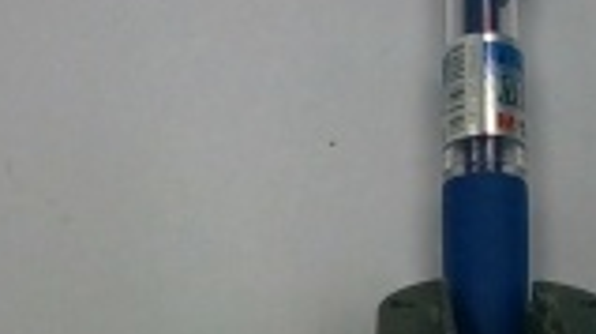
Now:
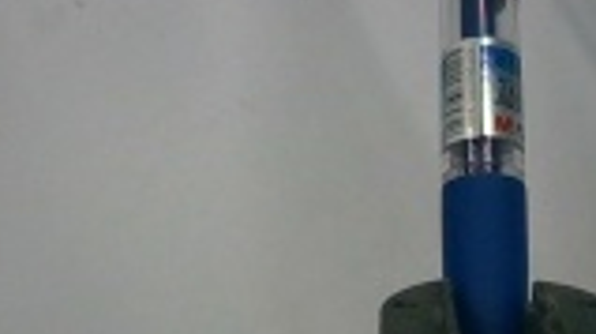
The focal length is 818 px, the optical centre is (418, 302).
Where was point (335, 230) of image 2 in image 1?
out of view
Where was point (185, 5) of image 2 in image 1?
[112, 160]
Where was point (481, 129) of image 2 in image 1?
moved
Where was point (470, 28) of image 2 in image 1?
moved
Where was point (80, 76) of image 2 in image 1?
out of view
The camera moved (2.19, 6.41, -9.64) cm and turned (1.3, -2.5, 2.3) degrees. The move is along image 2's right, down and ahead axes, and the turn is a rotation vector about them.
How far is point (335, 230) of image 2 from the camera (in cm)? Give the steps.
Same point in image 1: out of view, so can't triangulate
Depth by eye: about 20.2 cm
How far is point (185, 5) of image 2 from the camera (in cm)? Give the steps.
Same point in image 1: (112, 160)
Lens distortion: small
With the camera's turn undone = (112, 160) rotated by (-1.3, 2.5, -2.3) degrees = (148, 192)
Parallax in y = 192 - 5 = 187 px
Pixels from centre = 192 - 302 = -110 px
Depth = (focal length * move down - pixels from centre * move ahead) / parallax = (818 * 6.41 - (-110) * (-9.64)) / 187 = (5243.38 - 1060.4) / 187 = 4182.98 / 187 = 22.4 cm
